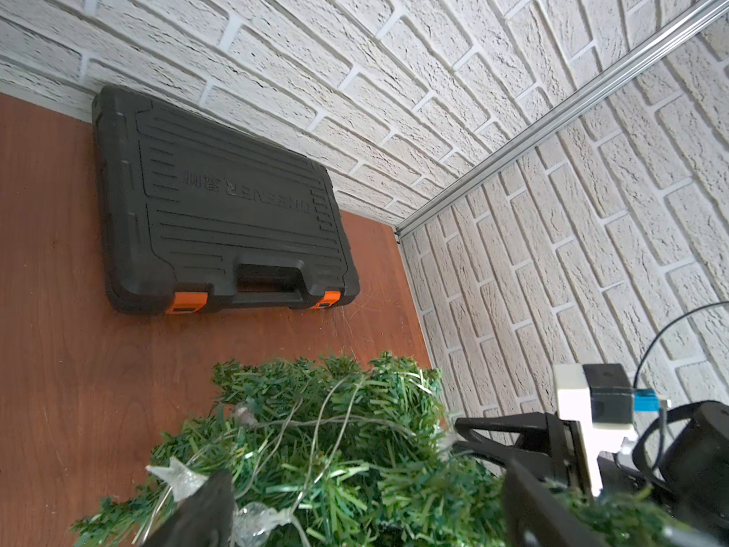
### What's the range from the camera to the ribbed black tool case seen at 221,212? I need it in centimeters.
43.7

### Which direction, left or right, aligns the end effector with the ribbed black tool case seen at 221,212?
left

### How far should you strafe to line up with the orange latch seen at 189,302? I need it in centimeters.
left: 21.7

